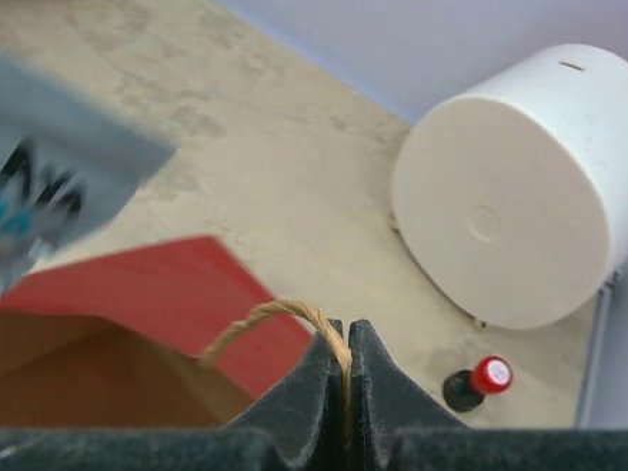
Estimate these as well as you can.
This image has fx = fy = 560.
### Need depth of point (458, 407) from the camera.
55.0 centimeters.

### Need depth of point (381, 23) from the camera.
69.6 centimeters.

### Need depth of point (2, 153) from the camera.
14.4 centimeters.

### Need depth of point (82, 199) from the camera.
16.1 centimeters.

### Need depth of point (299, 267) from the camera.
59.0 centimeters.

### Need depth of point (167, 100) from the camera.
65.1 centimeters.

